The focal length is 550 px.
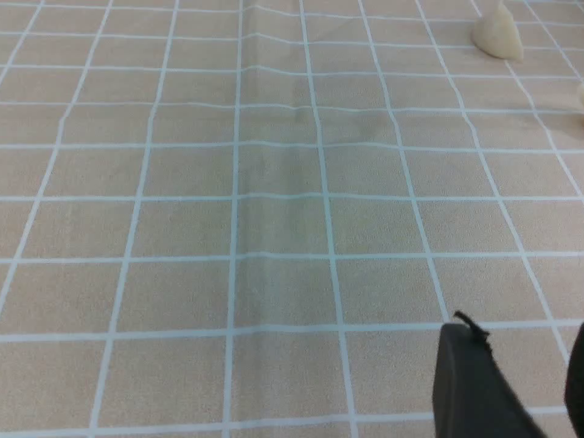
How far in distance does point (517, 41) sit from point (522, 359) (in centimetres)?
27.2

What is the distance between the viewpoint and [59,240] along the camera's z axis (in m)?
0.26

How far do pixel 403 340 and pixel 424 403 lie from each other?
28 millimetres

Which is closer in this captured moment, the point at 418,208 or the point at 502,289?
the point at 502,289

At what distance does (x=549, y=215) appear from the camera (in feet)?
0.95

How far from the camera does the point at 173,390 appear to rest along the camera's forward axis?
0.21m

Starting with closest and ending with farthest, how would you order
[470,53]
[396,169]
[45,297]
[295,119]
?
[45,297]
[396,169]
[295,119]
[470,53]

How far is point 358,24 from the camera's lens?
420 mm

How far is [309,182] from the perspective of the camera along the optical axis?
0.30 meters

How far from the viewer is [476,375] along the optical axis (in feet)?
0.29

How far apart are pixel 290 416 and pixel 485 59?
30.3cm

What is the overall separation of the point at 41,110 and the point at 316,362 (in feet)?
0.73

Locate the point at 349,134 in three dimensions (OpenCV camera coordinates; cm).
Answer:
(3.4, -5.1, 32.6)

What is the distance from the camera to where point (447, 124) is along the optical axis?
33.9cm

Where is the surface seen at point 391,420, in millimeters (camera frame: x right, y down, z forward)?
(38, 77, 208)

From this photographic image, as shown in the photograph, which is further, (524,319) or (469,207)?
(469,207)

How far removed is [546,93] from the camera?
369mm

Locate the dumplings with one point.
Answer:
(497, 38)
